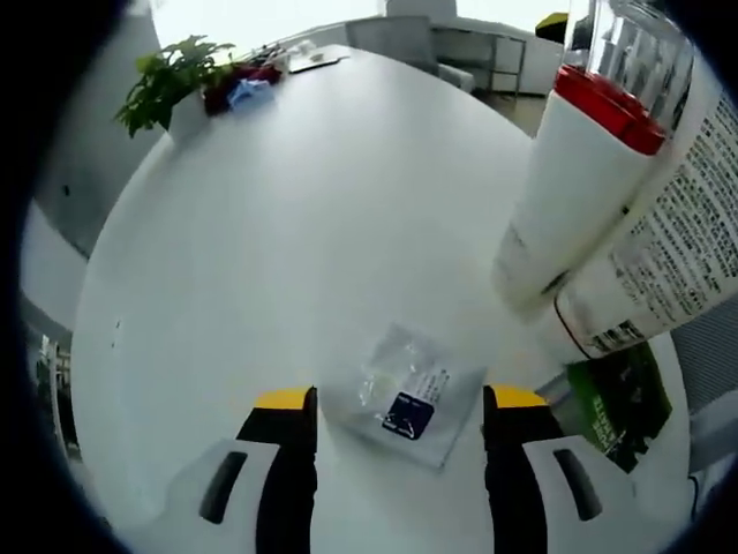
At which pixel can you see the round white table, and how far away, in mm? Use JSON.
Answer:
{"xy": [288, 219], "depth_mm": 189}

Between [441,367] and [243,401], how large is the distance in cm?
13.0

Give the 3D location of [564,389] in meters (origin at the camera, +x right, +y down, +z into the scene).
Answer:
(0.105, 0.064, 0.112)

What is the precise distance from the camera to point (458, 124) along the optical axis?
0.786 feet

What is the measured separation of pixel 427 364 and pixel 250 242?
0.171 metres

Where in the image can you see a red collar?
(608, 110)

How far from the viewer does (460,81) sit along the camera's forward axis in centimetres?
88.8

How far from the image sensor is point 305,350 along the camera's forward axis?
140 mm

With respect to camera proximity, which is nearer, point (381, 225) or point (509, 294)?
point (509, 294)

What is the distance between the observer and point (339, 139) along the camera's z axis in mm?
241

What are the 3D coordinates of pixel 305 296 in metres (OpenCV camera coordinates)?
(-0.059, 0.008, 0.157)

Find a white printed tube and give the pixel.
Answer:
(657, 266)

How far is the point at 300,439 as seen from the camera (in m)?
0.069

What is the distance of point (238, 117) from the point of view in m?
0.374

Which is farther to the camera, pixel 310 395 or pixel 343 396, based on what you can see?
pixel 343 396

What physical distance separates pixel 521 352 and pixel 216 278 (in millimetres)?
239

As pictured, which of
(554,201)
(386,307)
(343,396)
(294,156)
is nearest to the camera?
(554,201)

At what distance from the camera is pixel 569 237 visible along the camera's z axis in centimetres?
7.7

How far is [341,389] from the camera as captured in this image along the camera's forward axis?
0.422 feet

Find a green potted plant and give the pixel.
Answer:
(162, 87)

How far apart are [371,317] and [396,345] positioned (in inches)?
0.89
